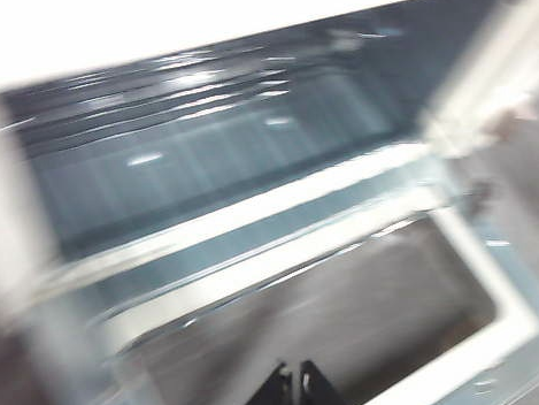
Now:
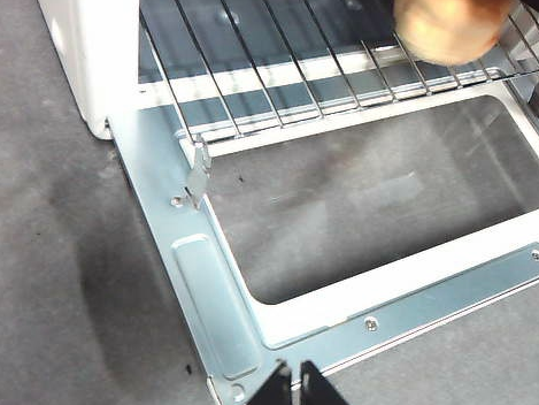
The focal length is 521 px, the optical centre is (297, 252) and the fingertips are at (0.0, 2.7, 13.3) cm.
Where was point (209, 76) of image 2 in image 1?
[124, 246]
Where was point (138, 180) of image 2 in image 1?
[56, 382]
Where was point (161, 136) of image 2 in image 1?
[77, 326]
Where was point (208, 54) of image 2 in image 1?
[125, 216]
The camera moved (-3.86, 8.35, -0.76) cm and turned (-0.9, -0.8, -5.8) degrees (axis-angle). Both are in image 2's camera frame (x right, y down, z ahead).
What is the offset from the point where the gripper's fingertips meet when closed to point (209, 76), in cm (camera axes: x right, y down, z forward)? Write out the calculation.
In image 1: (124, 246)
Lens distortion: small
Without the rotation = (124, 246) rotated by (0.9, 0.8, 5.8) degrees = (134, 221)
Parallax in y = 221 − 76 = 145 px
Pixels from centre = 221 − 252 = -31 px
Depth = (focal length × move down − pixels from centre × move ahead) / parallax = (521 × 8.35 − (-31) × (-0.76)) / 145 = (4350.35 − 23.56) / 145 = 4326.79 / 145 = 29.8 cm
Right of the camera = (x − centre x) × depth / focal length = (209 − 297) × 29.8 / 521 = -5.0 cm
Down from the camera = (y − centre y) × depth / focal length = (76 − 252) × 29.8 / 521 = -10.1 cm
From the fingertips = (right, down, depth) − fingertips = (-5.0, -10.1, 29.8) − (0.0, 2.7, 13.3) = (-5.0, -12.8, 16.5) cm
Would closing now pinch that exact spot? no
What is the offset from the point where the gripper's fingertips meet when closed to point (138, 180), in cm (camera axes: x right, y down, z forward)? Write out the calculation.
In image 1: (56, 382)
Lens distortion: small
Without the rotation = (56, 382) rotated by (0.9, 0.8, 5.8) degrees = (54, 348)
Parallax in y = 348 − 180 = 168 px
Pixels from centre = 348 − 252 = 96 px
Depth = (focal length × move down − pixels from centre × move ahead) / parallax = (521 × 8.35 − 96 × (-0.76)) / 168 = (4350.35 − (-72.96)) / 168 = 4423.31 / 168 = 26.3 cm
Right of the camera = (x − centre x) × depth / focal length = (138 − 297) × 26.3 / 521 = -8.0 cm
Down from the camera = (y − centre y) × depth / focal length = (180 − 252) × 26.3 / 521 = -3.6 cm
From the fingertips = (right, down, depth) − fingertips = (-8.0, -3.6, 26.3) − (0.0, 2.7, 13.3) = (-8.0, -6.3, 13.0) cm
Would closing now pinch that exact spot? no
